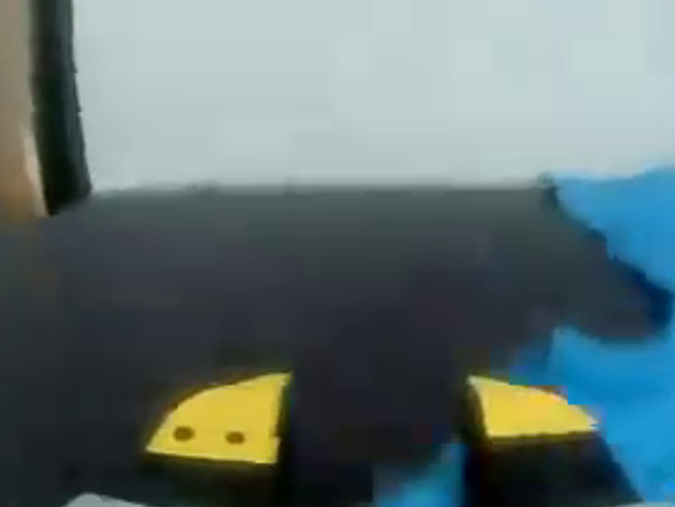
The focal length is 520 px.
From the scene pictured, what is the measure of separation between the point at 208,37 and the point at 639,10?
420mm

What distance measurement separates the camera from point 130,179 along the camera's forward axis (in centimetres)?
52.9

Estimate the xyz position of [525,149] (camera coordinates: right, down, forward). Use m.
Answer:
(0.175, -0.094, 0.453)

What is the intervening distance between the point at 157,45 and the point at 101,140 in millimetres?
125

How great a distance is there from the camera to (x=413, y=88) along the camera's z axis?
45.6 centimetres

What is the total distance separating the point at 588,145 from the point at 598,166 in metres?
0.02

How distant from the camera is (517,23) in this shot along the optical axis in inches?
16.31

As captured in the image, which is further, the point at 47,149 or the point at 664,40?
the point at 47,149

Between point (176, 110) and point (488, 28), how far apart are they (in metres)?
0.32

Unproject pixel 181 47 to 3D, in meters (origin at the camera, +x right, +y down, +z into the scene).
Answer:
(-0.160, -0.198, 0.469)

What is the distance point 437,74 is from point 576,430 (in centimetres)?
41.5

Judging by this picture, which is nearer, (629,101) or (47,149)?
(629,101)

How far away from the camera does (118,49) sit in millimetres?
480

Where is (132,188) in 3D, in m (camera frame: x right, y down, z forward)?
(-0.224, -0.063, 0.531)

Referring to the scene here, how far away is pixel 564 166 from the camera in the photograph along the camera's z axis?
0.45 meters

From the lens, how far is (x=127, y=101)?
0.50 meters

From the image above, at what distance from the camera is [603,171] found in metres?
0.44

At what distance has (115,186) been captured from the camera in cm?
53.6

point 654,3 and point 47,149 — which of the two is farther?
point 47,149

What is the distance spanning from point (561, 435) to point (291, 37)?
1.460 ft

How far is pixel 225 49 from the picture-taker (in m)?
0.46
